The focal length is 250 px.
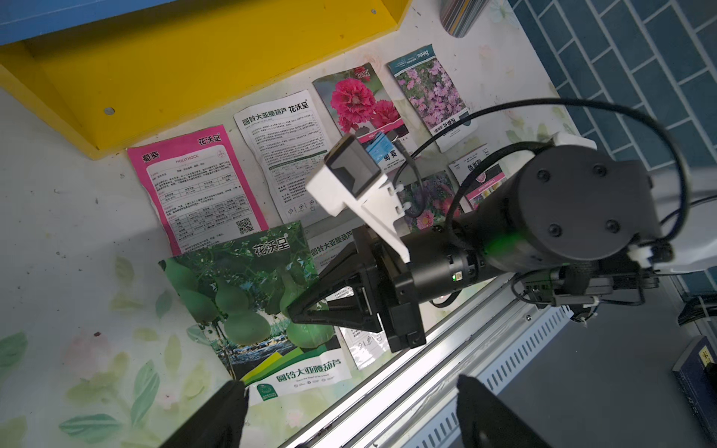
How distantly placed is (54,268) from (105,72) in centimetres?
21.2

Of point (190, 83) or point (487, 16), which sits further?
point (487, 16)

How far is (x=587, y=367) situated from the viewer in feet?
1.469

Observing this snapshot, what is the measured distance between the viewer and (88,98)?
11.07 inches

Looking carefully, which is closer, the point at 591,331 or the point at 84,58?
the point at 84,58

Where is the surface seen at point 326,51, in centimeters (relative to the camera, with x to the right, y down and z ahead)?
(-3.7, -27.4, 39.0)

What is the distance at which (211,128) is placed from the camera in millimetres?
323

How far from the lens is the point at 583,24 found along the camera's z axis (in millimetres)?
536

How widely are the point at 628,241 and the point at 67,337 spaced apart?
0.450 metres

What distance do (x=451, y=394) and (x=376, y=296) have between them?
10.94 inches

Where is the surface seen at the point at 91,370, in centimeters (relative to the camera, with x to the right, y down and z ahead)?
(-26.0, 12.2, 25.1)

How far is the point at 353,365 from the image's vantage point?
33.5 cm

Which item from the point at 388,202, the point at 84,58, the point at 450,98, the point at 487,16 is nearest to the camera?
the point at 388,202

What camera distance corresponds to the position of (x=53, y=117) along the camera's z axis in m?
0.227

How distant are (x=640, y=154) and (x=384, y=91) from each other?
59.1 centimetres

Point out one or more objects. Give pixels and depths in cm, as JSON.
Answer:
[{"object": "green gourd bag", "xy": [248, 294], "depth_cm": 18.8}, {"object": "white bag", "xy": [286, 151], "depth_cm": 34.9}, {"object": "pink bag", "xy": [198, 186], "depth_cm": 30.7}]

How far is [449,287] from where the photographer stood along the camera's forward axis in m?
0.194

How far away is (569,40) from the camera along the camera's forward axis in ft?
1.845
